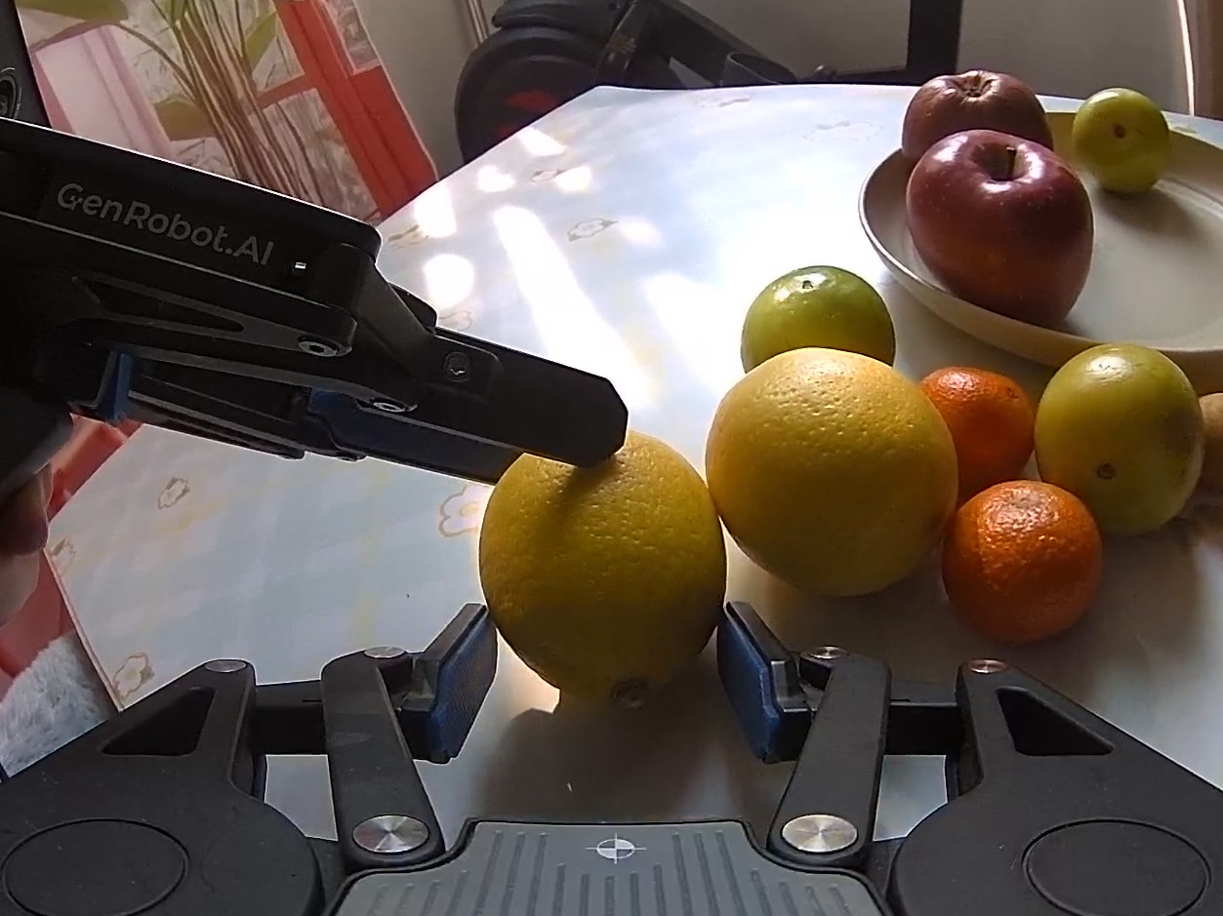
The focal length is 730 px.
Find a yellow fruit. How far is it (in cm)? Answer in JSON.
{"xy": [827, 457], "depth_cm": 13.7}
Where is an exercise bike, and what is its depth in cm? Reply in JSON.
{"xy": [578, 20], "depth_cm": 88.4}
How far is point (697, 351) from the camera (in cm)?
26.4
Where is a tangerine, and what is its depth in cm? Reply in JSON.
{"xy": [1022, 549], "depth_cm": 13.0}
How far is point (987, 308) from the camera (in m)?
0.196
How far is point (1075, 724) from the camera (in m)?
0.069
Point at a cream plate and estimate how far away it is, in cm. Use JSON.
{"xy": [1212, 267], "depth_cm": 20.0}
